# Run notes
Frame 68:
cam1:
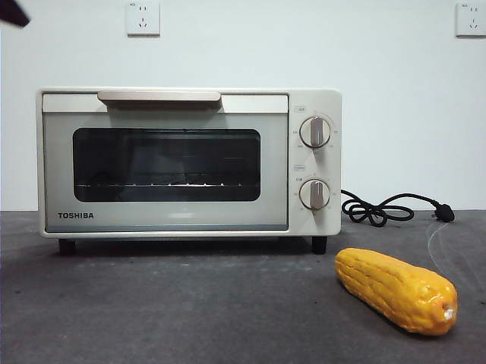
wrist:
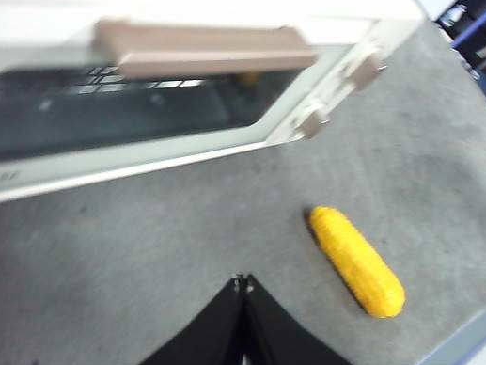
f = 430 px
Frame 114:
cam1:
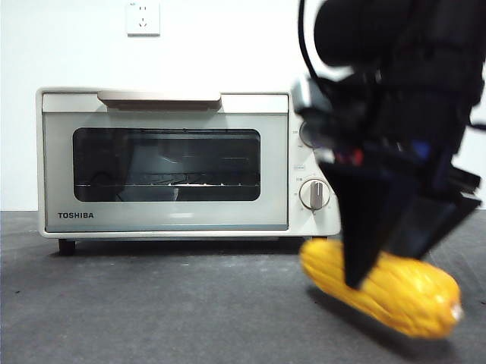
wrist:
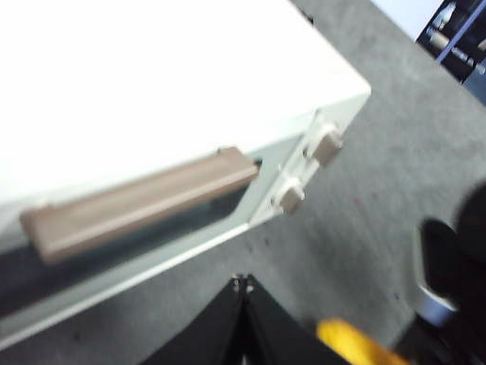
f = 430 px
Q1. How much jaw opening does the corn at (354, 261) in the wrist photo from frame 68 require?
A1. Something like 4.4 cm.

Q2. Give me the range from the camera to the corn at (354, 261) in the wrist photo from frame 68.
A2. The camera is 42.9 cm from the corn at (354, 261) in the wrist photo from frame 68.

